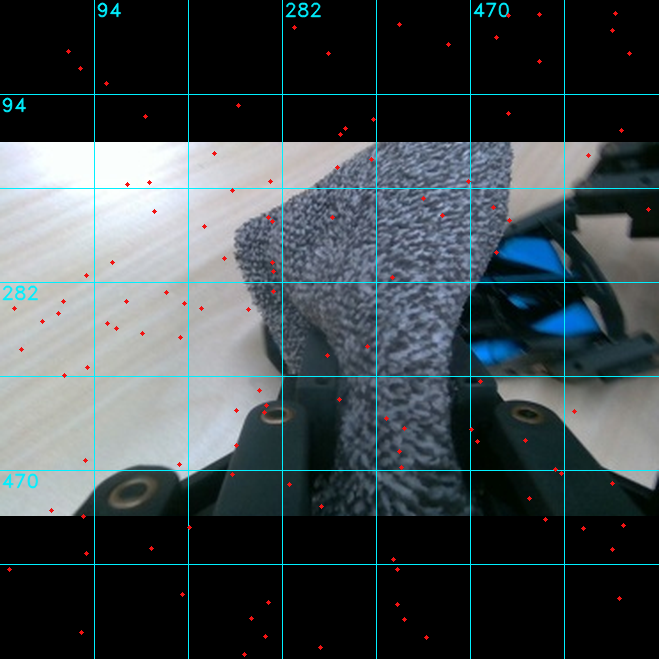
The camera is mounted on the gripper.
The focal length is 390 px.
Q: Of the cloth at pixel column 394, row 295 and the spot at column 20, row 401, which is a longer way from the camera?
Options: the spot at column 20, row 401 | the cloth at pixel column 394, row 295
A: the spot at column 20, row 401
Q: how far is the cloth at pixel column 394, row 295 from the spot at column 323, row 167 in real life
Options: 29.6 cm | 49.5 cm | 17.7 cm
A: 17.7 cm
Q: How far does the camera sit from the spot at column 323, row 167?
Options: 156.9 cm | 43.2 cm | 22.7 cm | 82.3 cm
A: 22.7 cm
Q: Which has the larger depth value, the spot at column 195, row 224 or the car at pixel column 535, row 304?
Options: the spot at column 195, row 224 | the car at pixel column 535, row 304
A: the spot at column 195, row 224
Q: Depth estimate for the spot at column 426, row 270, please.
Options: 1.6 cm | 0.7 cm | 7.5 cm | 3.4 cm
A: 7.5 cm
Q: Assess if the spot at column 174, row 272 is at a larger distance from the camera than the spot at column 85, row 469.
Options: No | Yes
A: Yes
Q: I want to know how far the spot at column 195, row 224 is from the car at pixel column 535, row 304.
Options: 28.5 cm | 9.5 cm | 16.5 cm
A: 16.5 cm
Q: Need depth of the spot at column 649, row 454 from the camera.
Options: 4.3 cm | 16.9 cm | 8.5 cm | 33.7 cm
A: 16.9 cm
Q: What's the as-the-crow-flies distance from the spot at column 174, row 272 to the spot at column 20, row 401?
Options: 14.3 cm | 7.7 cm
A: 7.7 cm
